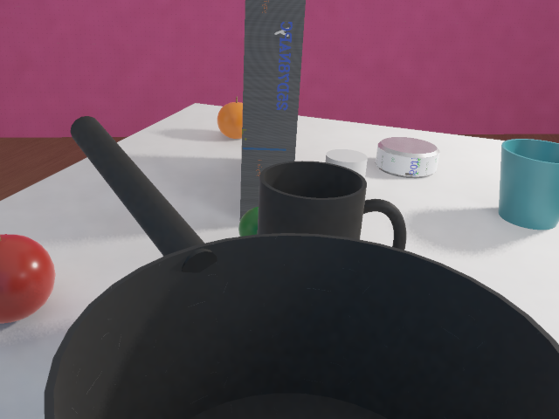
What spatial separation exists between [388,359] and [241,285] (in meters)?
0.097

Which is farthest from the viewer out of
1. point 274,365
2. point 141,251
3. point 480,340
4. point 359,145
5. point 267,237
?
point 359,145

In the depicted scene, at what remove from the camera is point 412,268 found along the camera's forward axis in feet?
0.939

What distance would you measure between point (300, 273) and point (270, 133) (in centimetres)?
25.7

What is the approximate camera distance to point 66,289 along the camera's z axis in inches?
17.38

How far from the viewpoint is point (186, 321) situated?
291 mm

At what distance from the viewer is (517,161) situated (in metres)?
0.573

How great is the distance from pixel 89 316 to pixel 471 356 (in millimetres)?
185

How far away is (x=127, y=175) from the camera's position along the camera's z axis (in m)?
0.331

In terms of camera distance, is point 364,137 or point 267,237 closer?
point 267,237

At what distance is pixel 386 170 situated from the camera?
2.406 ft

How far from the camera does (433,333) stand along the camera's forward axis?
0.945 ft

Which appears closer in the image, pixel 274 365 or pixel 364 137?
pixel 274 365

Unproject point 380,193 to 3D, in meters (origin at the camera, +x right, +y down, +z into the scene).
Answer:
(0.126, -0.020, 0.671)

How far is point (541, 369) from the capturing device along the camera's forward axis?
227 mm

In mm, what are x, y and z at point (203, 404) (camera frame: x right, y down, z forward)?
(-45, 117, 322)

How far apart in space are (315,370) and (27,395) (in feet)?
0.590

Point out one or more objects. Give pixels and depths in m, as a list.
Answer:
- can (407,157): 0.711 m
- cup (529,183): 0.572 m
